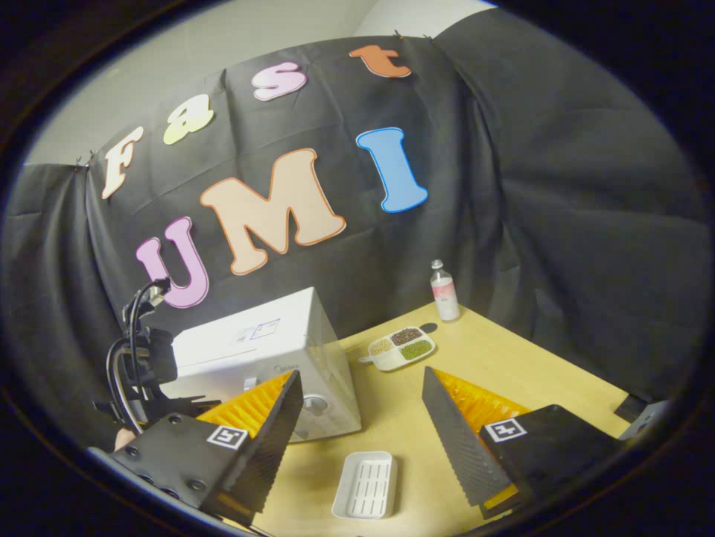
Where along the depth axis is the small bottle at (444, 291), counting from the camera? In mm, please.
The camera is 566 millimeters from the small bottle at (444, 291).

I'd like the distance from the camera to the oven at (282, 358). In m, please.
0.269 meters, roughly.

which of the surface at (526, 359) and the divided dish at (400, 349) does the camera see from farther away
The more distant is the divided dish at (400, 349).

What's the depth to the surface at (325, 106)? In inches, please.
The surface at (325, 106) sits about 22.3 inches away.

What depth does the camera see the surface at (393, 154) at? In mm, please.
Around 627 millimeters.

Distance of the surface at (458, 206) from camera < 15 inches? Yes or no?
No

